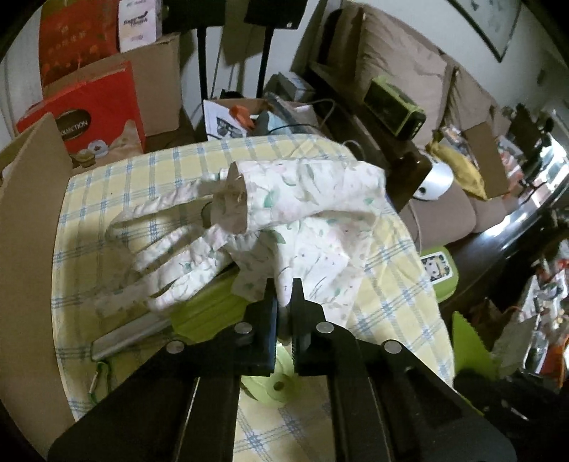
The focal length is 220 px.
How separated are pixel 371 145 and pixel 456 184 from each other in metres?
0.568

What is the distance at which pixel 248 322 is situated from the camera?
0.081 meters

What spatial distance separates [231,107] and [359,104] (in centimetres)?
35.0

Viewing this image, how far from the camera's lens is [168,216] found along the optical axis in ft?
0.588

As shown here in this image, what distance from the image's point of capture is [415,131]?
37.2cm

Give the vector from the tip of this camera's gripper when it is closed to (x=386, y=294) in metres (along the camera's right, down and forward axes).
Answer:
(0.095, 0.025, 0.047)

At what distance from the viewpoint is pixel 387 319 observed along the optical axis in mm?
164

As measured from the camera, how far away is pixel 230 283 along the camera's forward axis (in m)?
0.140

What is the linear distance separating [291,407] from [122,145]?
564 mm

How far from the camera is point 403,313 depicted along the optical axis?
0.170m

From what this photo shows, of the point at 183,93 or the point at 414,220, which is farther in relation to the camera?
the point at 183,93

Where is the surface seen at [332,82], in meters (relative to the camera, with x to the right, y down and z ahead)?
(0.155, -0.452, 0.557)

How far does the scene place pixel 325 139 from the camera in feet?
0.957

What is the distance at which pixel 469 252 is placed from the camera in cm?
114.2

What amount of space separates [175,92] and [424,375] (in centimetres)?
64.5

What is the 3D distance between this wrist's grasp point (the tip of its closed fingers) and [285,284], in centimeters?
3.2

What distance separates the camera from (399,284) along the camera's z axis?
0.185 metres

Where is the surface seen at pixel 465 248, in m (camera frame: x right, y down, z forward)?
(1.300, 0.142, 1.152)

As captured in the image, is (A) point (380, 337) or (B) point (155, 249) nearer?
(B) point (155, 249)

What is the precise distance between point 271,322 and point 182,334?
8.0 centimetres

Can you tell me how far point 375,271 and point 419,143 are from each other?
2.814 feet

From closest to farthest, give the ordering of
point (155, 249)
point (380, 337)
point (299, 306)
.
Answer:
point (299, 306), point (155, 249), point (380, 337)

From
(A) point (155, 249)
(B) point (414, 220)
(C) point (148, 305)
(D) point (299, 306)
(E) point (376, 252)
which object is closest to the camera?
(D) point (299, 306)

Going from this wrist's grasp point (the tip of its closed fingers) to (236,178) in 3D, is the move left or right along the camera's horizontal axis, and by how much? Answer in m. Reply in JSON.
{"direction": "left", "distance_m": 0.020}

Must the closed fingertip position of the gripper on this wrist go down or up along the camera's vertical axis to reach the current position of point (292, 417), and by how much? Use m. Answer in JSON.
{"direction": "down", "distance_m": 0.097}

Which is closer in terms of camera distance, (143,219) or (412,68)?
(143,219)

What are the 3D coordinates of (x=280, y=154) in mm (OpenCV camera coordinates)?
(-2, -88, 250)
